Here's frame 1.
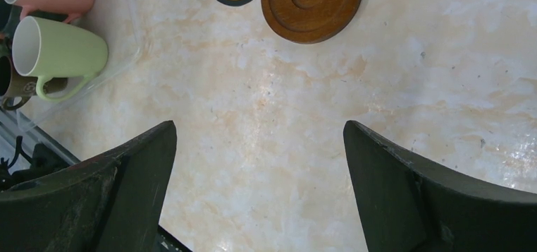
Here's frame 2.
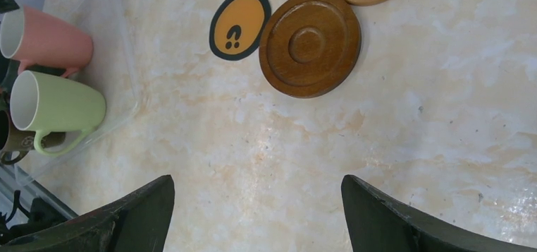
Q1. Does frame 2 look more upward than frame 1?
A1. Yes.

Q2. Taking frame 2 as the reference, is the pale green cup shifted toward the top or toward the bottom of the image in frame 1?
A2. Toward the top.

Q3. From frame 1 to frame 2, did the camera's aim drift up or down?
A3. Up.

